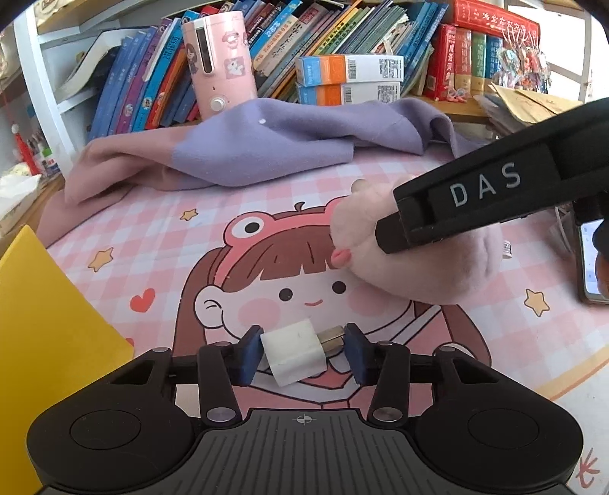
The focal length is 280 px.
> Depth to the white charger plug at x=293, y=356, please. (Unit: mm) A rough figure will do.
135
> For this image, determine the depth of pixel x=301, y=235. (Unit: mm) A rough figure will do.
234
> What's farther from the viewpoint: the pink cartoon mat at x=160, y=236 or the plush paw at x=437, y=266?
pink cartoon mat
> From this vantage point, how far off is pixel x=419, y=135 (mm)? A rough figure will do.
298
> I want the depth gap: how far behind pixel x=403, y=368 is pixel x=391, y=76 (mm)? A rough figure will do.
239
> Under 390 millimeters from the camera, pixel x=292, y=146?
Yes.
